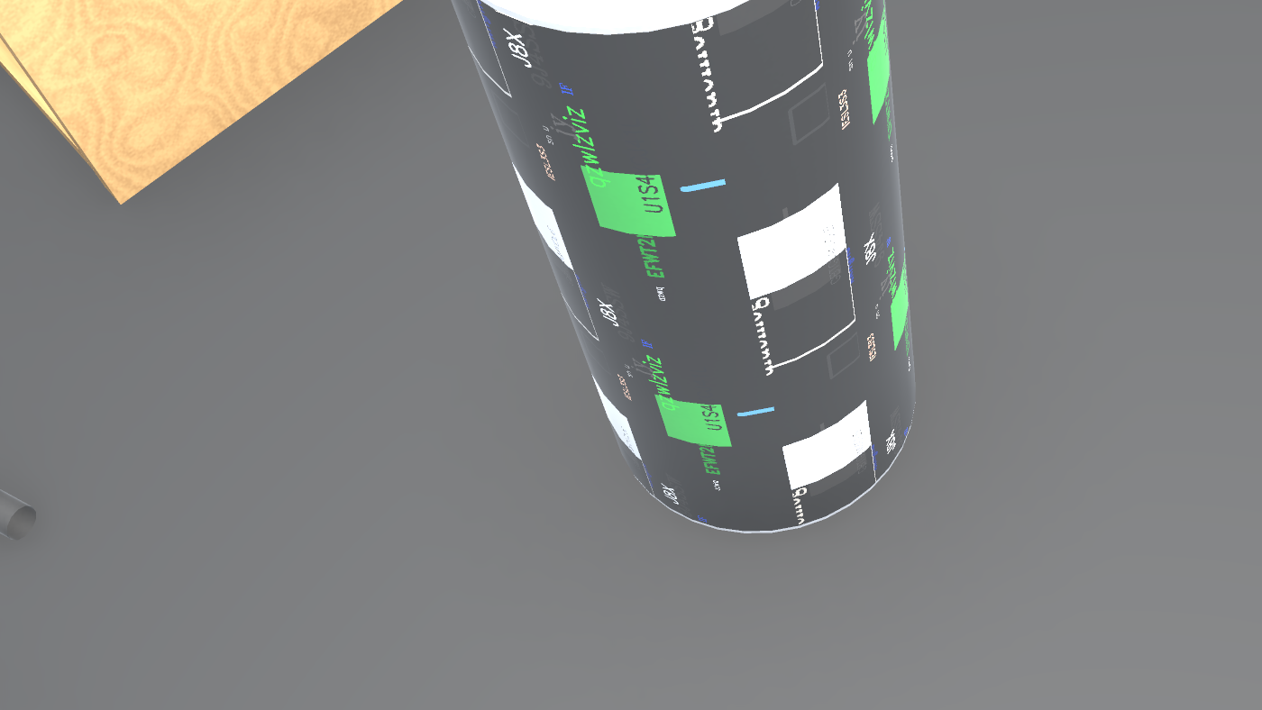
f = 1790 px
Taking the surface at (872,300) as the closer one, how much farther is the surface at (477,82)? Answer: The surface at (477,82) is farther from the camera than the surface at (872,300) by 11.0 cm.
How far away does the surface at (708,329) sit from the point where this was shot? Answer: As far as I can tell, the surface at (708,329) is 24.5 cm from the camera.
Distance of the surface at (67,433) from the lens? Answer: The depth of the surface at (67,433) is 34.0 cm.
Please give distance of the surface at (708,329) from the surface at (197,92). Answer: The segment joining the surface at (708,329) and the surface at (197,92) has a length of 16.1 cm.
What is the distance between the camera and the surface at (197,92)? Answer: The distance between the camera and the surface at (197,92) comes out to 36.3 cm.
